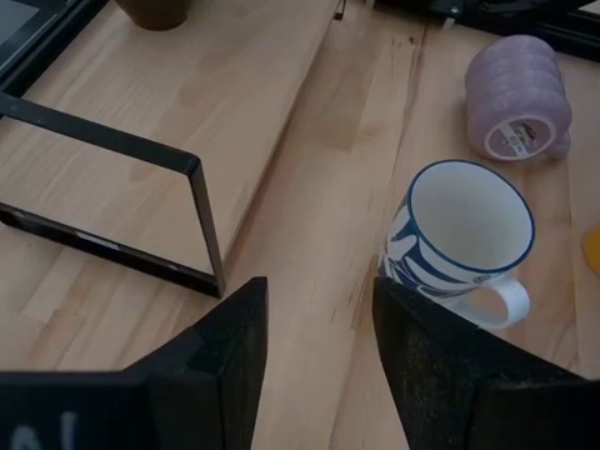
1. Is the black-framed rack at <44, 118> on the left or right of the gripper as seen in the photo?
left
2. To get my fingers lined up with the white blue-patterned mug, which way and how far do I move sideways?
right by 9.7 cm
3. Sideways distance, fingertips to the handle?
right by 12.3 cm
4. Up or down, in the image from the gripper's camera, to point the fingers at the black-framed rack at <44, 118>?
up
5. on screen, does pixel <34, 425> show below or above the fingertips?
below
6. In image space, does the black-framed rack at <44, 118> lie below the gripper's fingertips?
no
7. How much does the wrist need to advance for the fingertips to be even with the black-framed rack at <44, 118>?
8.8 cm
